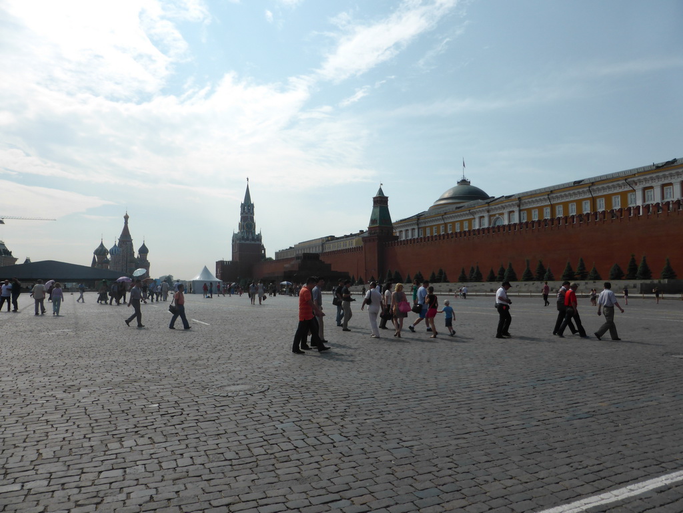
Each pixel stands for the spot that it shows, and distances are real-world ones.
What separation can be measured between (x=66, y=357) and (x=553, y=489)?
24.5 feet

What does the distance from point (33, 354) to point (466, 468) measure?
7.71m

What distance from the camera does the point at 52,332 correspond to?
12.1 m

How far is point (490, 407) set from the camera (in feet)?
15.9

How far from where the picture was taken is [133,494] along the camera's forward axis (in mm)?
2951

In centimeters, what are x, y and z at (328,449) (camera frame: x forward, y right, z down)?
(370, -9, 137)

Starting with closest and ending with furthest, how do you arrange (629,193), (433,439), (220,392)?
(433,439) → (220,392) → (629,193)

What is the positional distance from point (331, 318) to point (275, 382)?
10.8 meters

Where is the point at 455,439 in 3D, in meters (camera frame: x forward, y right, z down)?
(3.92, 0.86, 1.38)

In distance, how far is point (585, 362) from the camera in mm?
7367

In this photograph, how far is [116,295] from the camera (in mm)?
27531

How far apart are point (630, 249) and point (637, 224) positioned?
171 centimetres

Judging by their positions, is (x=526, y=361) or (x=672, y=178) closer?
(x=526, y=361)

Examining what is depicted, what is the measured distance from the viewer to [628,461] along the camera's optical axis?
346cm

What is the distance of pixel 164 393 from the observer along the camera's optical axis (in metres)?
5.46

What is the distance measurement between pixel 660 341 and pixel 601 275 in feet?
93.3

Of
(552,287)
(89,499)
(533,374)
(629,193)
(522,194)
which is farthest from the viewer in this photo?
(522,194)

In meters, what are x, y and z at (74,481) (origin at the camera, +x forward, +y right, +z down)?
(3.13, -1.61, 1.35)

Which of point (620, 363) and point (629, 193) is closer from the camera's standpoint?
point (620, 363)

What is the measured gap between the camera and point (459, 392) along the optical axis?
548 cm

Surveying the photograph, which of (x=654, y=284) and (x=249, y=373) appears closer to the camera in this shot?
(x=249, y=373)

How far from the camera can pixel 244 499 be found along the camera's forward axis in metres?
2.89

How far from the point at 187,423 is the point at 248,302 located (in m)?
28.6
